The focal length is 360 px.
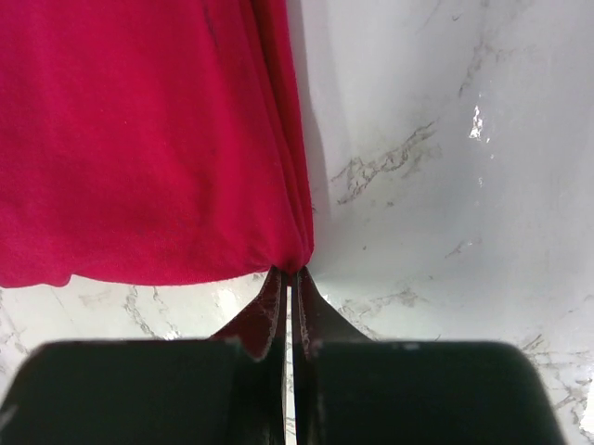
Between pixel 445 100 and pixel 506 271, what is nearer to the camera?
pixel 445 100

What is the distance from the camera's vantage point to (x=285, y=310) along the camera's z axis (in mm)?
96

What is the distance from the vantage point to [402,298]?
0.469ft

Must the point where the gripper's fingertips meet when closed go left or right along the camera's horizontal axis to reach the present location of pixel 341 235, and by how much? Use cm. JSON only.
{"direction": "right", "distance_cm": 1.9}

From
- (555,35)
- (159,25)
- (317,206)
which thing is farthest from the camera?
(317,206)

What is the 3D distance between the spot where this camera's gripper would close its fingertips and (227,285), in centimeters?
3.7

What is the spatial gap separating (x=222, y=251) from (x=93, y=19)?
9.3cm

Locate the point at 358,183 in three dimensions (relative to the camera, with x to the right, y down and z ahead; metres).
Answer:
(0.022, -0.014, 0.125)

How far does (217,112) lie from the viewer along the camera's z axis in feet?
0.395

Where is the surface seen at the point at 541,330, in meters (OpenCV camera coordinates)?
(0.090, 0.039, 0.131)

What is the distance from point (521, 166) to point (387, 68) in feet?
0.161

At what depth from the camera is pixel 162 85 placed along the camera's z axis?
4.81 inches

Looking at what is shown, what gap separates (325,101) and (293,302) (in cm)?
6.3

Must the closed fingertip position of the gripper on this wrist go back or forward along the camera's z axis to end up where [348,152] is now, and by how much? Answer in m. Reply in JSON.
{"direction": "back", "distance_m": 0.029}

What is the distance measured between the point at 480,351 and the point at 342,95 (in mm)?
94

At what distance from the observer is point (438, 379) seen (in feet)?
0.103

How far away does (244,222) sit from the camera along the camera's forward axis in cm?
14.0

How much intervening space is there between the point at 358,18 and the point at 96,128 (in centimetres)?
10.4

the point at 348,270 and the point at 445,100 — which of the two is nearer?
the point at 445,100

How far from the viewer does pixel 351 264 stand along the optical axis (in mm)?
143

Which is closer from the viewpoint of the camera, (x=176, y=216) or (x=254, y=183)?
(x=254, y=183)

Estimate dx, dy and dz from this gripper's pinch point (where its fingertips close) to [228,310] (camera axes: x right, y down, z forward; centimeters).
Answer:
(-3.1, 2.2, 2.9)

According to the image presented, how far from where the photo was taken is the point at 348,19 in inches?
3.98

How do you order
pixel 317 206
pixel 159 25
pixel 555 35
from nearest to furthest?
1. pixel 555 35
2. pixel 159 25
3. pixel 317 206

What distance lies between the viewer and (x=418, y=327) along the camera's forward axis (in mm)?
148

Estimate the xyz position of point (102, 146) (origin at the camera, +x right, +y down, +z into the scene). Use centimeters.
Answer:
(-7.6, -3.1, 14.2)

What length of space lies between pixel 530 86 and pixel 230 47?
0.085 m
